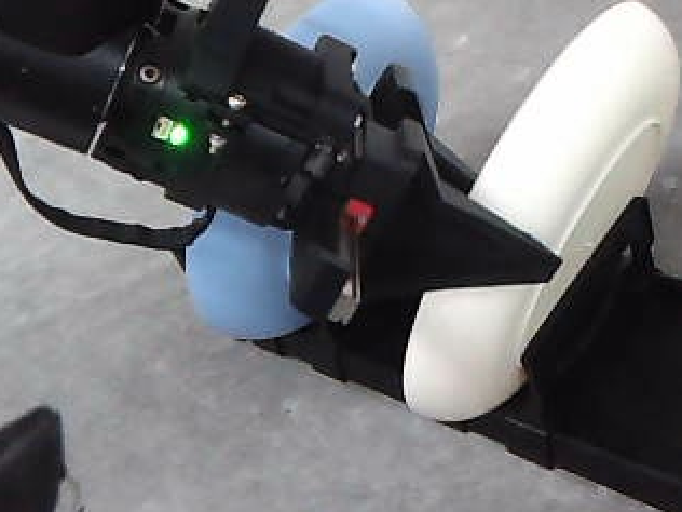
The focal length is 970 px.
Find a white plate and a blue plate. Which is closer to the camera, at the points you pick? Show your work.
White plate: pixel (551, 206), depth ≈ 34.6 cm
Blue plate: pixel (242, 281), depth ≈ 46.5 cm
Compare the depths: 34.6 < 46.5
Closer to the camera: white plate
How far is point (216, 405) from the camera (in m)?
0.56
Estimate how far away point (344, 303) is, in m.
0.35
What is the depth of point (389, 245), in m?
0.34
